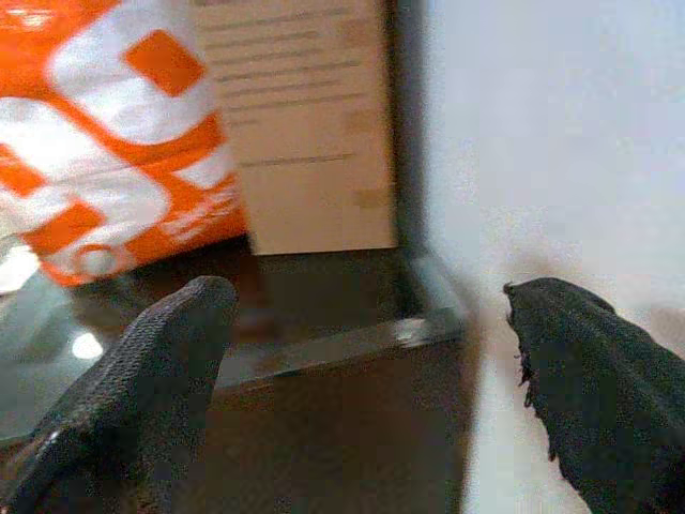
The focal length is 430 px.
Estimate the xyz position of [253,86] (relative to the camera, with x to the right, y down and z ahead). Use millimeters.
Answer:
(-88, -160, 420)

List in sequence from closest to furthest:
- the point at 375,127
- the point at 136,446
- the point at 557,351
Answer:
the point at 136,446, the point at 557,351, the point at 375,127

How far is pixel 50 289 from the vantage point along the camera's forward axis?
0.555 m

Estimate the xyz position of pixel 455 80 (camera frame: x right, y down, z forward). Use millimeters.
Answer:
(96, -145, 368)

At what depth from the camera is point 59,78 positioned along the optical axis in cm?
41.6

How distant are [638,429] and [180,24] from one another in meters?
0.486

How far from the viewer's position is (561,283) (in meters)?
0.093

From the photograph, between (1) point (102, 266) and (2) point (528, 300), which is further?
(1) point (102, 266)

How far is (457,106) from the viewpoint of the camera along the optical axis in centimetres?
37.4

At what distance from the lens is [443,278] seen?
0.467 metres

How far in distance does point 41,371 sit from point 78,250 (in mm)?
138

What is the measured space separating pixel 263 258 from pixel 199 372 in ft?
1.499

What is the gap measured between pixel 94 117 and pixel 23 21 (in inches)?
3.63

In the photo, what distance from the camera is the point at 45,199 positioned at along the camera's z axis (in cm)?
47.1

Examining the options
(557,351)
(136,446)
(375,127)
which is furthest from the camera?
(375,127)

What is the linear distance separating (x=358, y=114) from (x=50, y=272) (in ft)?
1.372

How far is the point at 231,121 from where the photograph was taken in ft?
1.454

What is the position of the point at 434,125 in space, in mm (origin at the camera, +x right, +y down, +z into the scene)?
(90, -124, 429)

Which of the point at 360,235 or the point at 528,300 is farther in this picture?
the point at 360,235

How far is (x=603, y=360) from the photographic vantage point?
0.071m

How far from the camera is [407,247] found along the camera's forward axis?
20.42 inches

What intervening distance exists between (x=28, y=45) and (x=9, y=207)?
7.30 inches

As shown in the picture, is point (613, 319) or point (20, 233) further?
point (20, 233)
